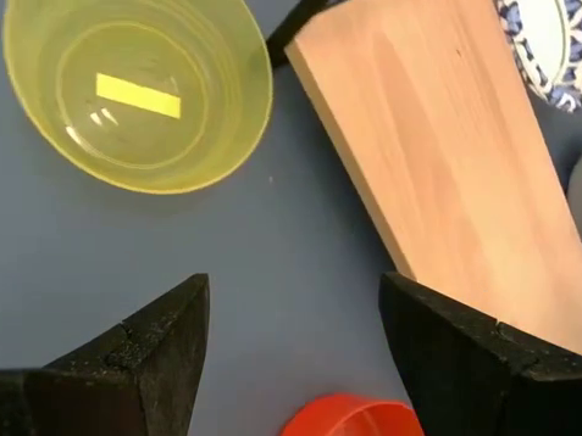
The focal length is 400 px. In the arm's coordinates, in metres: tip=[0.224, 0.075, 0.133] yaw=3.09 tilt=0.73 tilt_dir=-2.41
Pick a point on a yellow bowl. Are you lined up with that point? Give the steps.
Yellow bowl: at (137, 90)
Spot straight below the gripper: (154, 285)
Error right in the picture ≈ -0.016 m
Error up in the picture ≈ 0.108 m
Picture right, in the arm's axes = (cos(yaw), sin(yaw)) = (cos(3.09), sin(3.09)) = (-0.999, 0.052)
Picture up, in the arm's axes = (-sin(yaw), cos(yaw)) = (-0.052, -0.999)
Move = error right × picture right + error up × picture up = -0.016 × (-0.999, 0.052) + 0.108 × (-0.052, -0.999) = (0.010, -0.109) m
New position = tip + move = (0.224, 0.075) + (0.010, -0.109) = (0.234, -0.034) m
Length of the move = √(0.010² + (-0.109)²) = 0.109 m
Lined up (within 0.02 m)? 0.109 ≥ 0.02, so no
